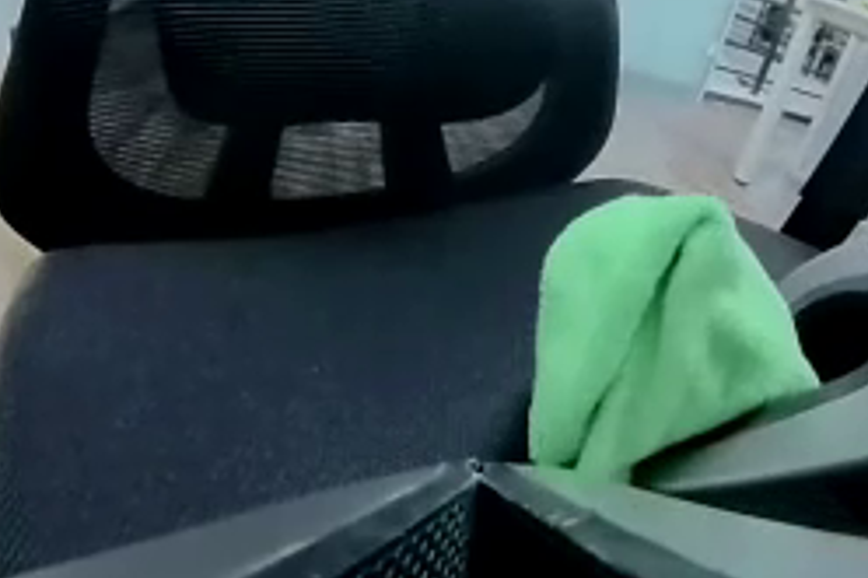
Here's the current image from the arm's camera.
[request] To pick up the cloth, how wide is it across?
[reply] I'd estimate 66 millimetres.
